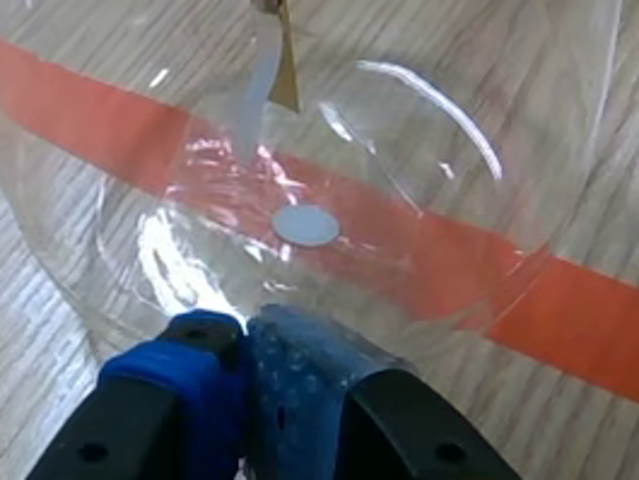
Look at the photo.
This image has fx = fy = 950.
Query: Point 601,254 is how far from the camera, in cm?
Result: 16.8 cm
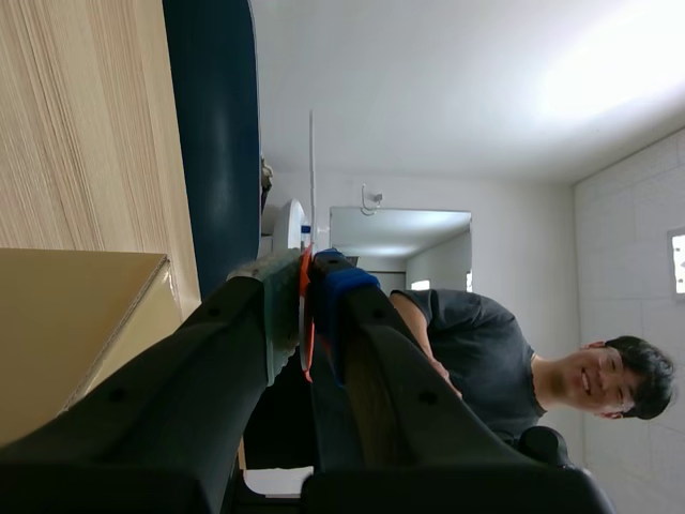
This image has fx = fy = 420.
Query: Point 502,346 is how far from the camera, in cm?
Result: 103.8 cm
